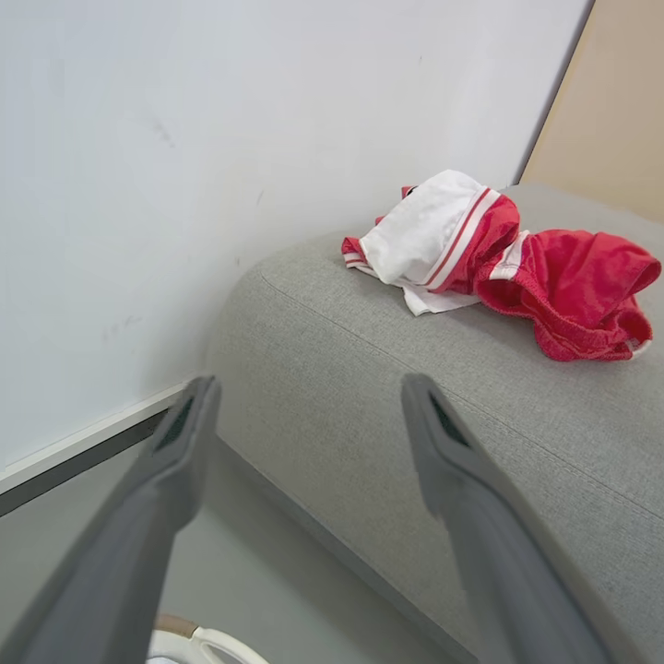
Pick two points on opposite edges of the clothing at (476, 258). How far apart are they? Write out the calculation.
Physical span ~ 26.7 cm
Edges: (378, 219), (651, 329)
Span in the image = sqrt((651 - 378)**2 + (329 - 219)**2) = 294 px
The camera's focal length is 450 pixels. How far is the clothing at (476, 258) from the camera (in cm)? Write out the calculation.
Distance from the camera = focal length * physical span / span in the image = 450 * 26.7 / 294 = 40.9 cm
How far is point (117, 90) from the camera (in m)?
0.420
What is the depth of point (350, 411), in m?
0.429
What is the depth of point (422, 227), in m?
0.428
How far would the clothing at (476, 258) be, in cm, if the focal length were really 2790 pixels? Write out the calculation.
Distance from the camera = focal length * physical span / span in the image = 2790 * 26.7 / 294 = 253.4 cm
